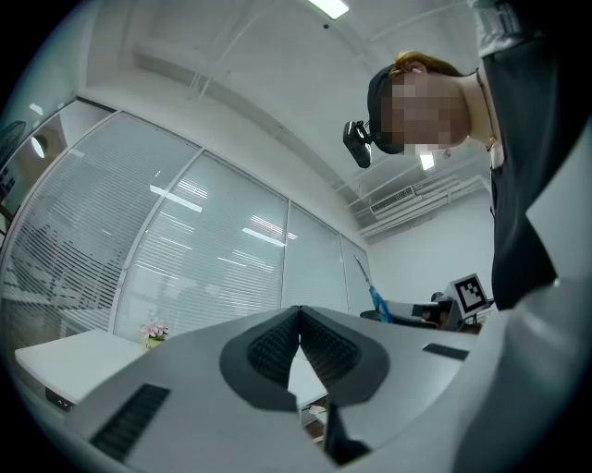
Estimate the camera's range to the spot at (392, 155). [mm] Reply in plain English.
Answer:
The distance between the lens and the spot at (392, 155) is 1940 mm.
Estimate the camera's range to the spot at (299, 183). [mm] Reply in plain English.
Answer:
The distance between the lens and the spot at (299, 183) is 1921 mm.
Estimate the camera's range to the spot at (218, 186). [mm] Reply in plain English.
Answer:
The distance between the lens and the spot at (218, 186) is 1067 mm.
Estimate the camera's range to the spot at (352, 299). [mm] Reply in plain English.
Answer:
The distance between the lens and the spot at (352, 299) is 1812 mm.
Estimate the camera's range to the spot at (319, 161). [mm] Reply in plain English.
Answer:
The distance between the lens and the spot at (319, 161) is 2288 mm.
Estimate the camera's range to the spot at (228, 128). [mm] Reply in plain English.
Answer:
The distance between the lens and the spot at (228, 128) is 1340 mm.
